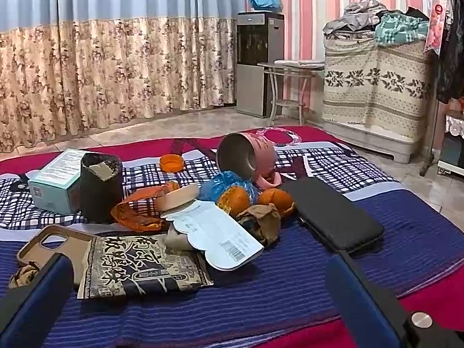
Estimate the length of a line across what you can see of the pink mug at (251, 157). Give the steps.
Real size ≈ 8.9 cm
Edge pixels: (219, 143), (274, 168)
Size in the image = √((274 - 219)² + (168 - 143)²) = 60 px
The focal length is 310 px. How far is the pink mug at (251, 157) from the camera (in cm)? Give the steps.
Distance = focal length · real size / size in the image = 310 · 8.9 / 60 = 46.0 cm
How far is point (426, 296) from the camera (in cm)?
21.9
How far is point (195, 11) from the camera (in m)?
2.61
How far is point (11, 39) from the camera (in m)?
1.80
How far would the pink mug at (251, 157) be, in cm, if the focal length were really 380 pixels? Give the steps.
Distance = focal length · real size / size in the image = 380 · 8.9 / 60 = 56.4 cm
